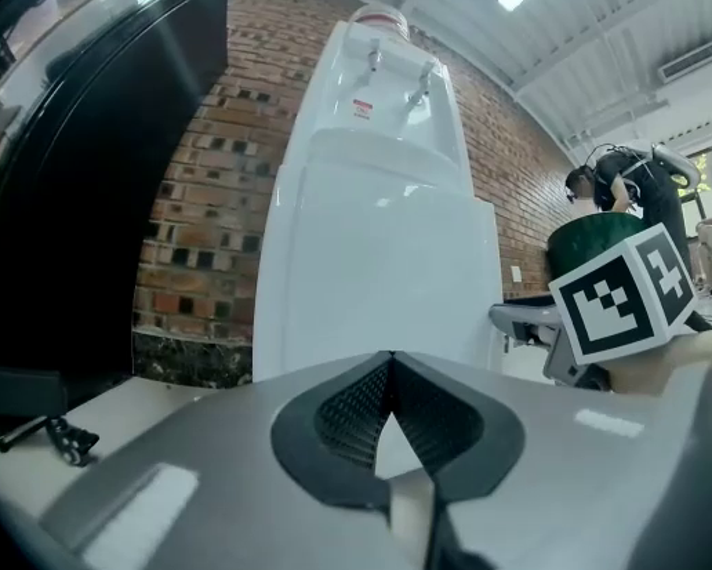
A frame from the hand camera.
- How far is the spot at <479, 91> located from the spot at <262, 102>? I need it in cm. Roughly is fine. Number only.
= 169
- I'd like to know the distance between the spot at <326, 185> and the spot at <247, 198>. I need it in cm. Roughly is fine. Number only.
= 45
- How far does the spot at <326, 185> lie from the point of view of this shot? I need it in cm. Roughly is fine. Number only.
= 21
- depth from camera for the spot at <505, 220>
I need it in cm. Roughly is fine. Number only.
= 95
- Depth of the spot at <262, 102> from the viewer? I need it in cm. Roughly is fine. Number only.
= 55
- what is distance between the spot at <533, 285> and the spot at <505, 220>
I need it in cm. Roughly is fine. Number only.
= 45
